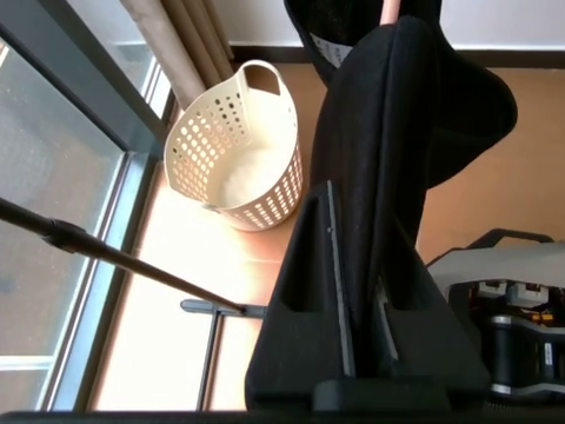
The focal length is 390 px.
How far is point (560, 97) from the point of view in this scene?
1305mm

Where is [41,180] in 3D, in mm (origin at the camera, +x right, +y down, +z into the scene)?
(-682, -89, 1144)

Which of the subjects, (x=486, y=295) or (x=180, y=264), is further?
(x=180, y=264)

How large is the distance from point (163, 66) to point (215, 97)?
0.201m

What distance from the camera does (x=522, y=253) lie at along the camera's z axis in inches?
35.58

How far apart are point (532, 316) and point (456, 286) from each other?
22.8 cm

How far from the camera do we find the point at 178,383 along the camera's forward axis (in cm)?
121.6

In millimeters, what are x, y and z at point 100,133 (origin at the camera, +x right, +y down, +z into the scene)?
(-615, -267, 1354)

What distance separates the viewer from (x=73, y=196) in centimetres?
126.2

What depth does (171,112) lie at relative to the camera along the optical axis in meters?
1.610

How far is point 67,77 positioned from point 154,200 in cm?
51.9

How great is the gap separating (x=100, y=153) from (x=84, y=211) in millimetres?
206

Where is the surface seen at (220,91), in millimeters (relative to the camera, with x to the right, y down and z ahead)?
(-191, -380, 1223)

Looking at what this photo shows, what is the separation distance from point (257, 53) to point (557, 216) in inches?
51.29

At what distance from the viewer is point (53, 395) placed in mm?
1180

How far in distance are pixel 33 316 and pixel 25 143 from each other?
491 mm

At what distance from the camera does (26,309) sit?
113.2 centimetres

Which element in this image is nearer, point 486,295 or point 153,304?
point 486,295

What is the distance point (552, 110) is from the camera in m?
1.296

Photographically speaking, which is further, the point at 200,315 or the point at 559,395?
the point at 200,315

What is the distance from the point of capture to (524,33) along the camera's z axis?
4.326 feet
